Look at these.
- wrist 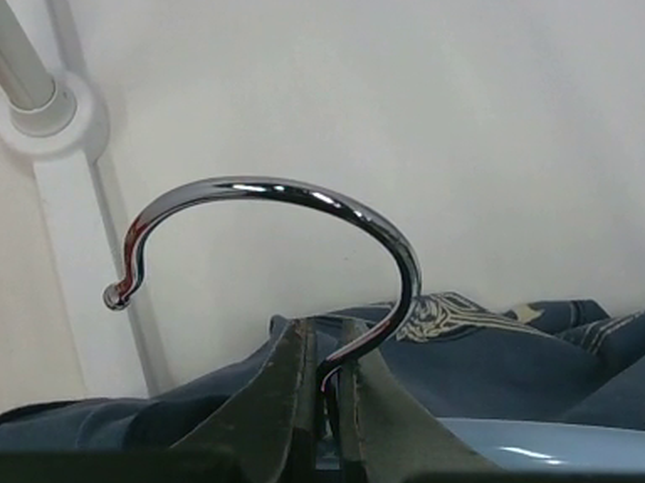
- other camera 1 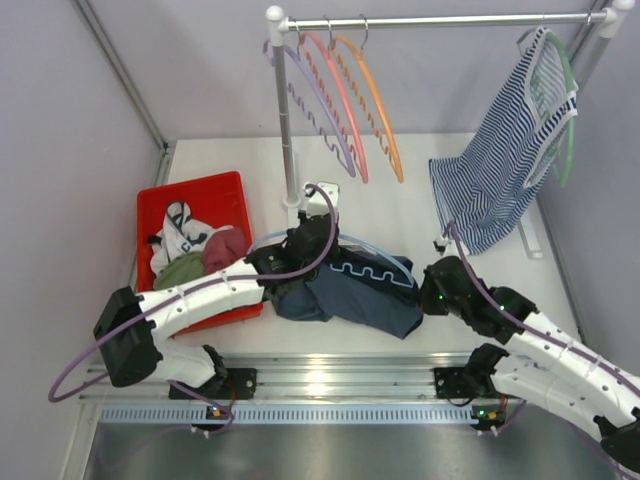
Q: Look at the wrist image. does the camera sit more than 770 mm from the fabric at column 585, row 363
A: No
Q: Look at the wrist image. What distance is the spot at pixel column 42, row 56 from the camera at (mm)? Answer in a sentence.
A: That's 384 mm.
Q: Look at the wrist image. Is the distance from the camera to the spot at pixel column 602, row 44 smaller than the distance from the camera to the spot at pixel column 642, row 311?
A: No
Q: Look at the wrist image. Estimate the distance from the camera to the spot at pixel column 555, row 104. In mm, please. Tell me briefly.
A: Roughly 398 mm.
